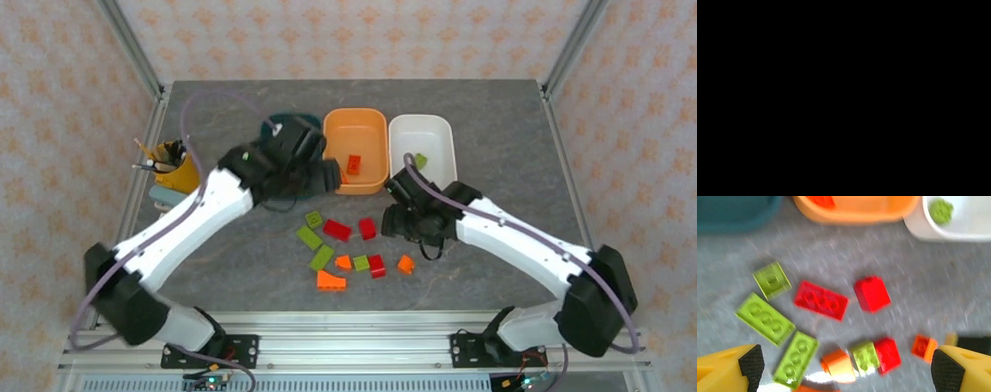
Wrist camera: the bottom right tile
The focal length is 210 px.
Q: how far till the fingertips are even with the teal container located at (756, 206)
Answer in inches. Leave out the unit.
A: 8.0
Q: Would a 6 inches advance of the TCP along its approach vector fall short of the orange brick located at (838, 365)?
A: no
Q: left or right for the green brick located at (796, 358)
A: left
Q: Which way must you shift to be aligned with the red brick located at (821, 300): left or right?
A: left
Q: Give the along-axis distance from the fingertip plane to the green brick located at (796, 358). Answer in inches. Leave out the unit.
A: 4.8
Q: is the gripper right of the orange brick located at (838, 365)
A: yes
